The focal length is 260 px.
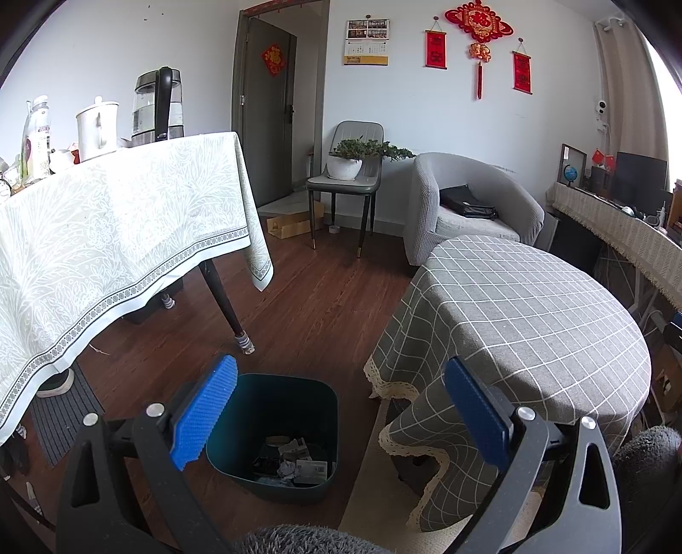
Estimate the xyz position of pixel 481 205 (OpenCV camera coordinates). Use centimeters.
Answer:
(80.5, -43.4, 127.4)

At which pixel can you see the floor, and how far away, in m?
(324, 307), 1.152 m

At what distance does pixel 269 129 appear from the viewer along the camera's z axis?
230.7 cm

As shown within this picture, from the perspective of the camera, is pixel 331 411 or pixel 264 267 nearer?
pixel 331 411

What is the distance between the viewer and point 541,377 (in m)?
0.20

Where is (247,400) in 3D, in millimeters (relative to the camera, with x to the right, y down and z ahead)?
(-197, 254, 498)

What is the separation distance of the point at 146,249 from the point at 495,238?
29.05 inches

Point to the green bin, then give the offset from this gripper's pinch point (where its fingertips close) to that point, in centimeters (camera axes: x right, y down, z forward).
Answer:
(318,409), offset (-4.5, 24.2, 39.3)

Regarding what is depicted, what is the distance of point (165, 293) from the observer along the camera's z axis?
102.8 centimetres

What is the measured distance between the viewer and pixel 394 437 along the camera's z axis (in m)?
0.33

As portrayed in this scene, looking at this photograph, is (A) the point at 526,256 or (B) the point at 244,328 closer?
(A) the point at 526,256

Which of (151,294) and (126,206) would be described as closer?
(126,206)

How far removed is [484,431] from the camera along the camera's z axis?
0.227 ft

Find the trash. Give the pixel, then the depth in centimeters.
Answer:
(290, 466), 49.6 centimeters

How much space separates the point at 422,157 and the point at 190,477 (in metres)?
1.76

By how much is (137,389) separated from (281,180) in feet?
8.50

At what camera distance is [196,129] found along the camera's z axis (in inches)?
61.54

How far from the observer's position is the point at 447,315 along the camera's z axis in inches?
11.51

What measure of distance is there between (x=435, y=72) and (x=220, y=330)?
6.513ft

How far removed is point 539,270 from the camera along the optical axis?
41.1 cm
